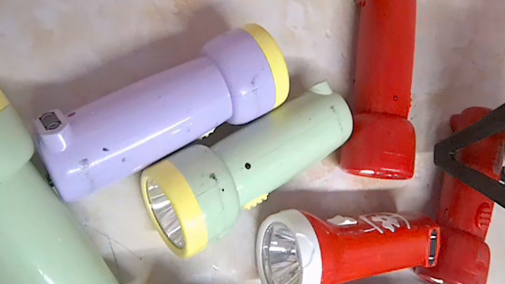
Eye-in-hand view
> Would it be a mistake to describe the lilac flashlight located at <103, 142> as being to the right of the red flashlight located at <377, 155> in this photo?
Yes.
> If I exchange the positions of the lilac flashlight located at <103, 142> and the red flashlight located at <377, 155>, which way does the lilac flashlight located at <103, 142> travel in this photo, left or right?
Right.
